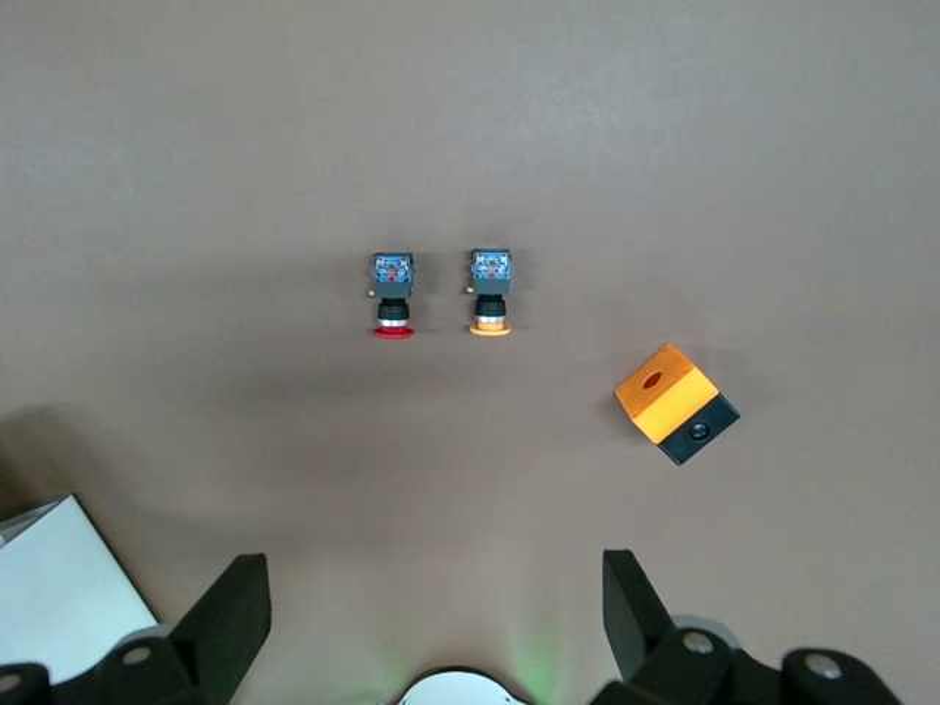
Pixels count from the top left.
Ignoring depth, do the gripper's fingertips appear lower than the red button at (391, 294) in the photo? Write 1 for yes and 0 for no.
1
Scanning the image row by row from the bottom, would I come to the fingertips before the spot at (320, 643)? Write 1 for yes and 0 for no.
0
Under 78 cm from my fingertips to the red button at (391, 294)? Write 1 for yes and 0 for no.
1
